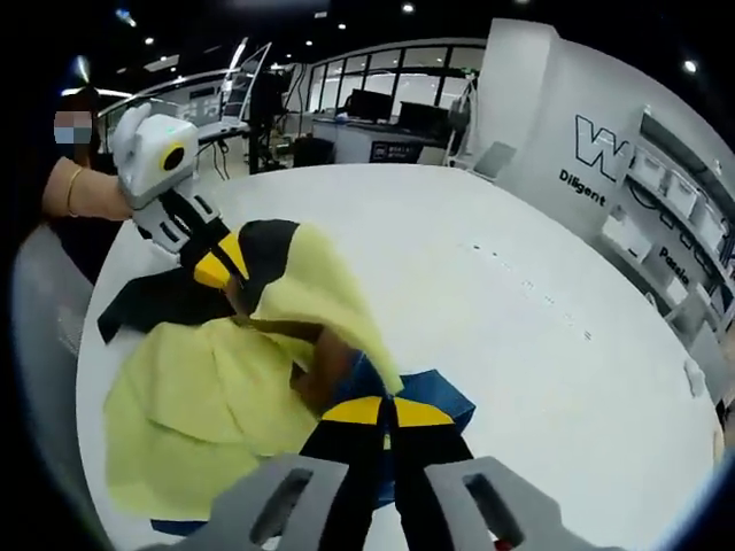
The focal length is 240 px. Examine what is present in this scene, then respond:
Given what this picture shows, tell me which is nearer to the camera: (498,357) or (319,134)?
(498,357)

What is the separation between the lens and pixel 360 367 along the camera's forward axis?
128 millimetres

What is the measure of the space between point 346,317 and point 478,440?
13.8 centimetres

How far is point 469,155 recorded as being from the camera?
2.021 meters

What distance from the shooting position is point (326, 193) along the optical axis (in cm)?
44.6

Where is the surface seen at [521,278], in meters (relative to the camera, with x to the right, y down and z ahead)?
(0.221, -0.014, 0.331)

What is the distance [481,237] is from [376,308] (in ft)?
0.936

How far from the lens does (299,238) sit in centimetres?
22.3

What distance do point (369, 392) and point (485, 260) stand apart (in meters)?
0.301

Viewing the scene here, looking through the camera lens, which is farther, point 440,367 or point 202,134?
point 202,134

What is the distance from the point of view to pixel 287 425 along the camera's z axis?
0.414 feet

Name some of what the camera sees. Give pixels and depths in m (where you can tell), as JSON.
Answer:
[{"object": "blue panel", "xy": [442, 394], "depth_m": 0.149}, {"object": "lettered white wall", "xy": [596, 149]}]

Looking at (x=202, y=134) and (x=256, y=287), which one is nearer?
(x=256, y=287)

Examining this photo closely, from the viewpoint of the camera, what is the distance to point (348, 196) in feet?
1.465

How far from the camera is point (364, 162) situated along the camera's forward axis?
192.2 cm

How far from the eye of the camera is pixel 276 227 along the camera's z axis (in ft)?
0.743

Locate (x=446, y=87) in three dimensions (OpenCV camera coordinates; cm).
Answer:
(95.1, -286.3, 250.6)

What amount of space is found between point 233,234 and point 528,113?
253.2 cm
